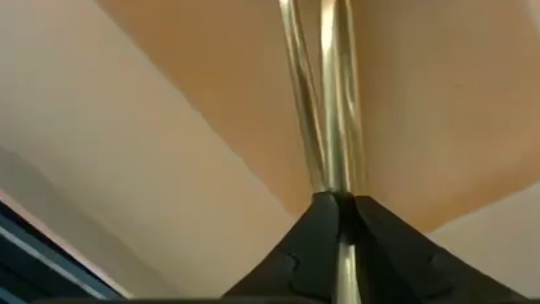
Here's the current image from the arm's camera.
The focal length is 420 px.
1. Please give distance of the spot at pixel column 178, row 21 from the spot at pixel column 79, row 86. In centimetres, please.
Roughly 4.5 cm
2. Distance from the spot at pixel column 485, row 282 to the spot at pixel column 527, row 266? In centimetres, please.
Roughly 12.9 cm
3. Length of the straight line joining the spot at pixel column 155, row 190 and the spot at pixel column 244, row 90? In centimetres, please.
Roughly 5.7 cm
